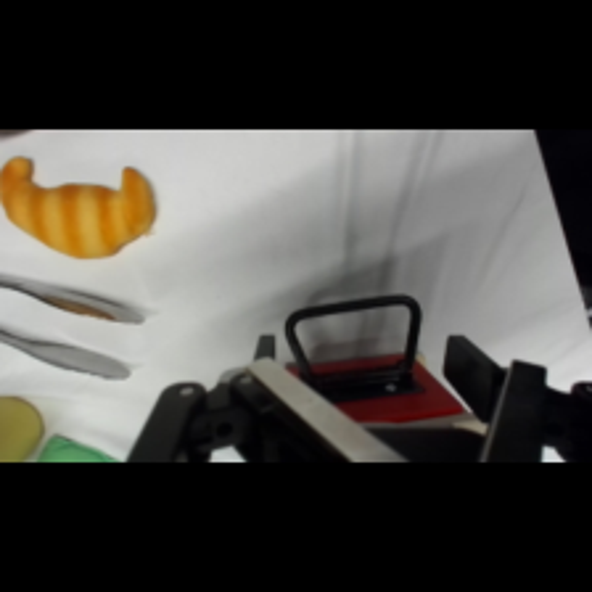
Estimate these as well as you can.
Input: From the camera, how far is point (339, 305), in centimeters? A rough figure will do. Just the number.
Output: 27
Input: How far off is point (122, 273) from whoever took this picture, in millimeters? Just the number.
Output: 266
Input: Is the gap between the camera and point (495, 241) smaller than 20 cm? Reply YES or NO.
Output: NO
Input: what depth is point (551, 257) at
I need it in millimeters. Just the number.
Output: 292
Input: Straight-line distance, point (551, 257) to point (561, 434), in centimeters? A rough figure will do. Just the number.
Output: 25
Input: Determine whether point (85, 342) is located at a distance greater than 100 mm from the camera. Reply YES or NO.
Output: YES
